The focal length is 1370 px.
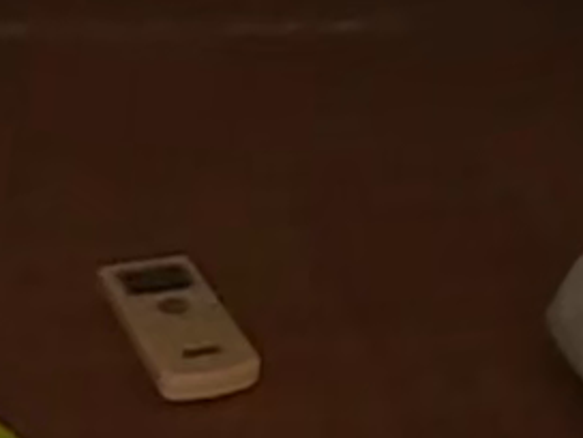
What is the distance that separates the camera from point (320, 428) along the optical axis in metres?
0.737

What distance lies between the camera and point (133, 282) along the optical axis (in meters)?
0.801

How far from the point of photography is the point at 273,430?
2.395 feet

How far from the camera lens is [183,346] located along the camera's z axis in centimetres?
75.7

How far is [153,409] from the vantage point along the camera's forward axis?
73.0cm

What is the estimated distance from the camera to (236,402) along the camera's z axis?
2.403ft

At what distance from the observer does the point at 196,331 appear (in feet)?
2.503
